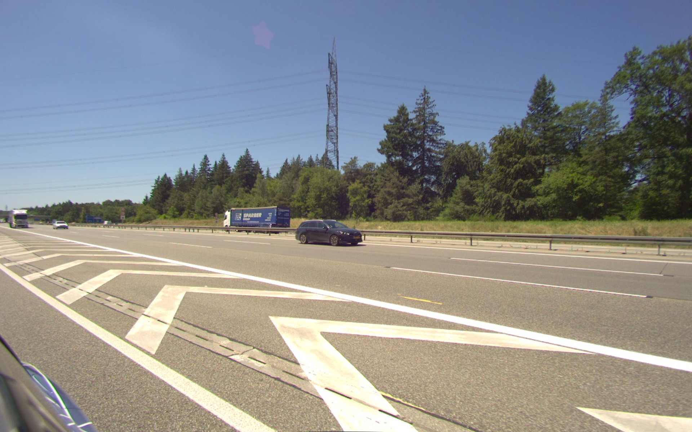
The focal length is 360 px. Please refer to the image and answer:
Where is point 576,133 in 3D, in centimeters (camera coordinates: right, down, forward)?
(4295, -1451, 6557)

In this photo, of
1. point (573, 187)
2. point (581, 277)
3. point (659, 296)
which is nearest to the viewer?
point (659, 296)

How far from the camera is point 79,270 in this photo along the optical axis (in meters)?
12.3

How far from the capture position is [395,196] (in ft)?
241

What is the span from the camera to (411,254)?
1679 cm

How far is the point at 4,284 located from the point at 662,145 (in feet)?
224

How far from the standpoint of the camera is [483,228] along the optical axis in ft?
163

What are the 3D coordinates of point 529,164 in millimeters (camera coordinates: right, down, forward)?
(31017, -8013, 59030)

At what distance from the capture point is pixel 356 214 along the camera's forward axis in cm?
7793

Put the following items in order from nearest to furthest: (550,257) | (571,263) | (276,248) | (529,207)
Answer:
(571,263)
(550,257)
(276,248)
(529,207)

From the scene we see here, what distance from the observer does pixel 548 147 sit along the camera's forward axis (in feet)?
206

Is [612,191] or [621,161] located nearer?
[621,161]

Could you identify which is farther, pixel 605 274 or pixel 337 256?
pixel 337 256

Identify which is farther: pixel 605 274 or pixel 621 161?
pixel 621 161

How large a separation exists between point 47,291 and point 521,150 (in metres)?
65.2

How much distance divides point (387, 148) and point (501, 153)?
2539 centimetres

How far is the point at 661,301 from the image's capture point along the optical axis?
6211 mm

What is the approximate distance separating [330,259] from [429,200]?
68.0 metres

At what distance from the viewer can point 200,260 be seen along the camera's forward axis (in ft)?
50.1

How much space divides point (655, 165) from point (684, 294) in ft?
194

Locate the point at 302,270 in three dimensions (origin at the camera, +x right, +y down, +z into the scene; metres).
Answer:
(-1.22, 1.71, 11.32)

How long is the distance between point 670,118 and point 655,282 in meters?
59.6

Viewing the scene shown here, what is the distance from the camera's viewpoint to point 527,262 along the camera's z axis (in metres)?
12.7
